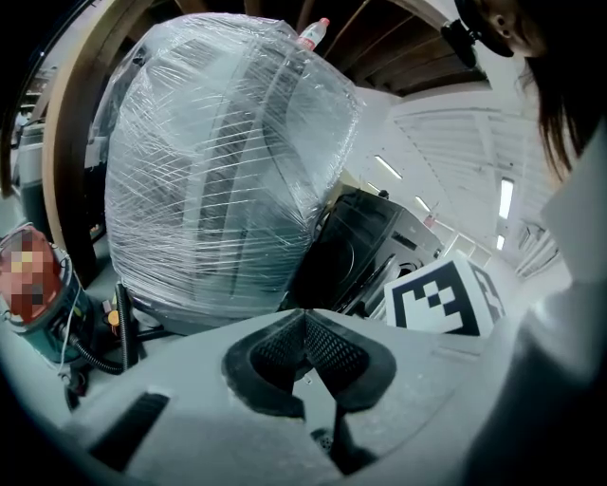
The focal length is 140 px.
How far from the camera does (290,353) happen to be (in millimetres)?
88

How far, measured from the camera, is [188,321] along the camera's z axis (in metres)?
0.397

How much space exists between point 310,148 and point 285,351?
36.1cm

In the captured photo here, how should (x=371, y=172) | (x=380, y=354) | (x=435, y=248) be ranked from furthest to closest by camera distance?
(x=371, y=172)
(x=435, y=248)
(x=380, y=354)

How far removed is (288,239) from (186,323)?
50.5cm

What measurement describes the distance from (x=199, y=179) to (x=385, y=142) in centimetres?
409.4

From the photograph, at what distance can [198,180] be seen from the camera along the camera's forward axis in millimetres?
231

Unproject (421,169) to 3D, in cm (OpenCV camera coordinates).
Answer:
(303.3, -181.5, 285.8)

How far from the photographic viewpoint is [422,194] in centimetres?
412.3

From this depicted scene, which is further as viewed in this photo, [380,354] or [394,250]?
[394,250]

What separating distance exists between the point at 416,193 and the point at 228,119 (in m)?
6.213

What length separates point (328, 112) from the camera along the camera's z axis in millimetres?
265

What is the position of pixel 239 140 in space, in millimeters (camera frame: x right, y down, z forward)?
(-122, -189, 226)

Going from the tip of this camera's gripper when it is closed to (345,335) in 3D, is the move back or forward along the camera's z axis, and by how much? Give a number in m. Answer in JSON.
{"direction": "back", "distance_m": 0.041}

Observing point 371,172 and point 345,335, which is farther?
point 371,172

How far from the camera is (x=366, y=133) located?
153.8 cm

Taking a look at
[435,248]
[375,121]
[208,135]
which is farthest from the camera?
[375,121]

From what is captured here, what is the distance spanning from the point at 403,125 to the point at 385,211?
286.4cm

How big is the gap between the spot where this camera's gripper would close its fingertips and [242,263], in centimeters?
30.1

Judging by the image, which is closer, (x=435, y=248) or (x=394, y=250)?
(x=394, y=250)

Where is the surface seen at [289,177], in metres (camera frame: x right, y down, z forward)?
(-0.032, -0.141, 0.307)

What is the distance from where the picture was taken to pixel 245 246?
1.109 ft

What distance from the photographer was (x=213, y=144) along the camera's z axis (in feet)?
0.694

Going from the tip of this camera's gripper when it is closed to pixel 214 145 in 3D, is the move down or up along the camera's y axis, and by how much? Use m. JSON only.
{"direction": "up", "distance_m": 0.229}

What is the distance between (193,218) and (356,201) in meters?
0.721

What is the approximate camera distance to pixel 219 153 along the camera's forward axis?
223mm

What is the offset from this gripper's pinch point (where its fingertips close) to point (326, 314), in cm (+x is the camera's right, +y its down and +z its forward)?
(0.9, 0.1, -1.4)
